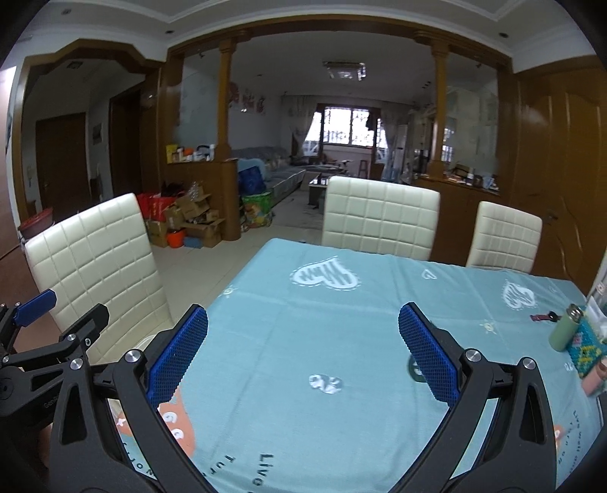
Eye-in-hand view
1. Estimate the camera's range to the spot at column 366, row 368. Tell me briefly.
32.9cm or so.
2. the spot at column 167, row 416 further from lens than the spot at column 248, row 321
Nope
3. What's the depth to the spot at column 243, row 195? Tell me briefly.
267.0cm, roughly.
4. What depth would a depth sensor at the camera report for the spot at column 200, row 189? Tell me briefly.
221.4cm from the camera.
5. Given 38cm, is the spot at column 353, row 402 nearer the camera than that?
Yep
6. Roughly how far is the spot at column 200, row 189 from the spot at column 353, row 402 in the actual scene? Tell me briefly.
Just about 237.9cm.
